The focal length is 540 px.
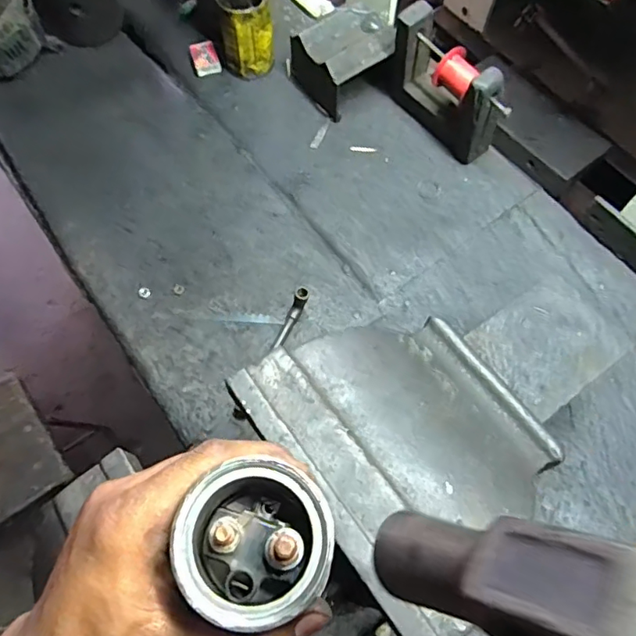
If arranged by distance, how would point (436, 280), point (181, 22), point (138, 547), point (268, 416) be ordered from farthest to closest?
point (181, 22), point (436, 280), point (268, 416), point (138, 547)

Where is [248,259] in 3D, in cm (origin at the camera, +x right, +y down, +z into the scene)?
(-9.4, -7.7, 71.3)

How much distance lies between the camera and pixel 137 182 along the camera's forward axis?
0.767 meters

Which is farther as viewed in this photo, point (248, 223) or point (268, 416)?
point (248, 223)

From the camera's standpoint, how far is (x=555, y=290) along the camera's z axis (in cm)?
51.5

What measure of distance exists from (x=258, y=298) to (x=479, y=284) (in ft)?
0.936

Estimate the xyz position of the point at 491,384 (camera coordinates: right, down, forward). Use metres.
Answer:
(0.137, 0.053, 0.432)

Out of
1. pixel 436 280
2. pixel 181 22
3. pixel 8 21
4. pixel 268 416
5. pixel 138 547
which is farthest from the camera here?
pixel 181 22

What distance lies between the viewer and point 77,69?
878mm

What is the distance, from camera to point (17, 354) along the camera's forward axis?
5.193 feet

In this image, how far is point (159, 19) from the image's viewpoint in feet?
2.987

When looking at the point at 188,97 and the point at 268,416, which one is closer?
the point at 268,416

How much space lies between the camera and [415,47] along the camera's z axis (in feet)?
2.384

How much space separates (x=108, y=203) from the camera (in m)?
0.750

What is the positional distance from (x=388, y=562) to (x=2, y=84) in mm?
982

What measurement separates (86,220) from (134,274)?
0.391ft

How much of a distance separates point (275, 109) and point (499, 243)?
38.9 cm

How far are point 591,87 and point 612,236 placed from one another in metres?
0.743

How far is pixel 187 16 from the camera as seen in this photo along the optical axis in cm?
90.2

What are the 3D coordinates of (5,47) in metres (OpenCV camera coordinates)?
(-0.472, -0.407, 0.796)

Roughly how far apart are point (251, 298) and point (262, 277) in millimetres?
34

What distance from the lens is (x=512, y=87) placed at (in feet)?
3.298

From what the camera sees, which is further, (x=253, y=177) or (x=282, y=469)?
(x=253, y=177)
